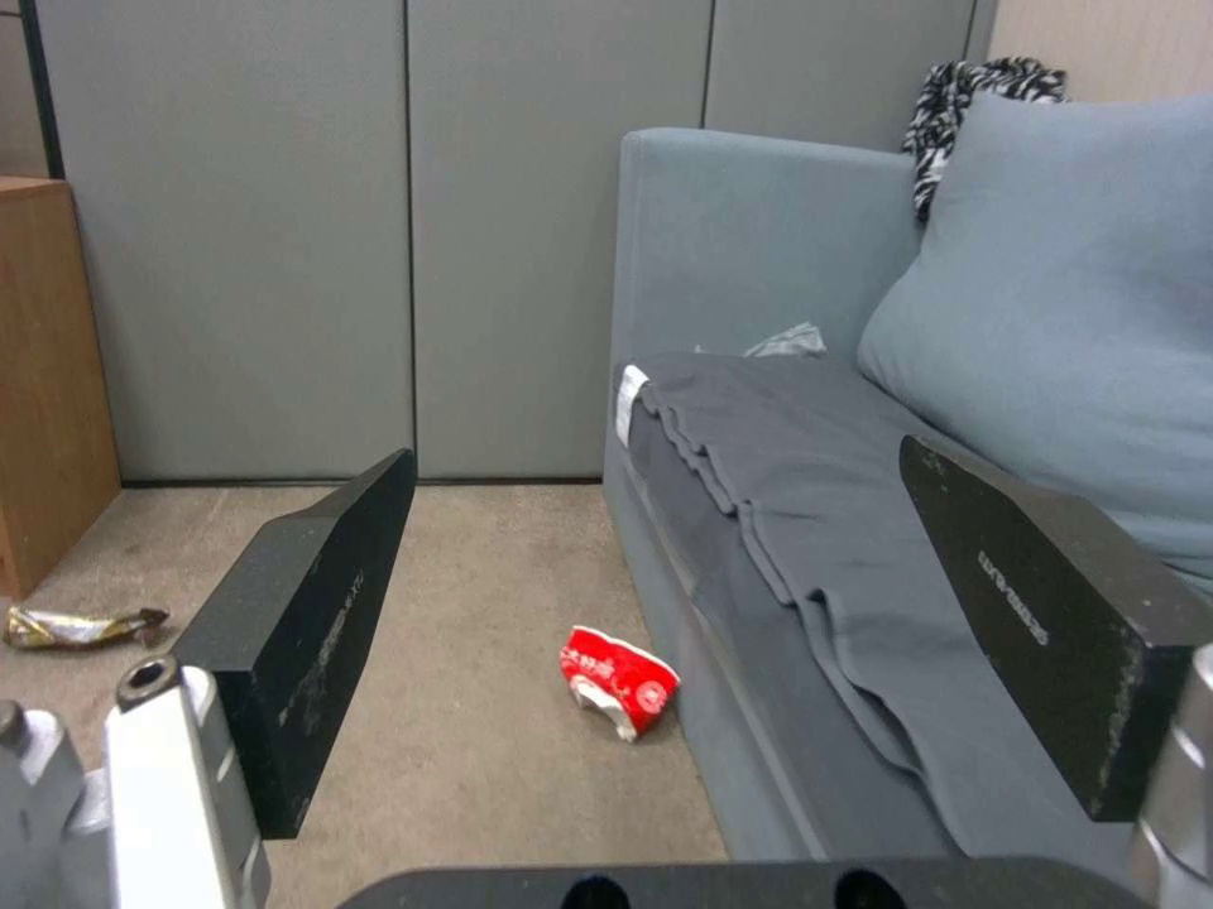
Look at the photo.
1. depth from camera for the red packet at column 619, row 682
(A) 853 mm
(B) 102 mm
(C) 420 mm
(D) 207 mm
(A) 853 mm
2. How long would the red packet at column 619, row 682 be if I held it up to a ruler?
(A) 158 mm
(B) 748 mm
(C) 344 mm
(A) 158 mm
